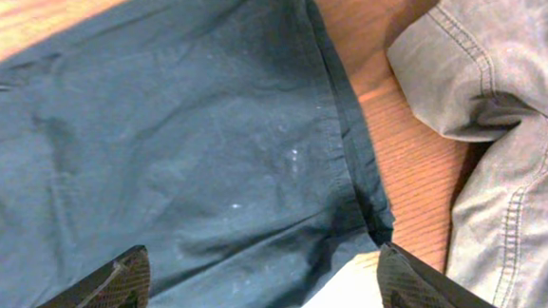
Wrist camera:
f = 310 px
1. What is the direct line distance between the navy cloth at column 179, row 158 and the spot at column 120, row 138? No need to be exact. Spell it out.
six centimetres
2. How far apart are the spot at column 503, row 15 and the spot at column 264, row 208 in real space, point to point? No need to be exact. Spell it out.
twenty-three centimetres
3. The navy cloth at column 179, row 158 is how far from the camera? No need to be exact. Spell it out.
twenty-eight centimetres
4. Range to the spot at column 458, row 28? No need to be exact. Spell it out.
twenty-three centimetres
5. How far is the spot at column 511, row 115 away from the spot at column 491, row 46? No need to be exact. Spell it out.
five centimetres
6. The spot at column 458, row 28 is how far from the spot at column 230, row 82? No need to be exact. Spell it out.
eighteen centimetres
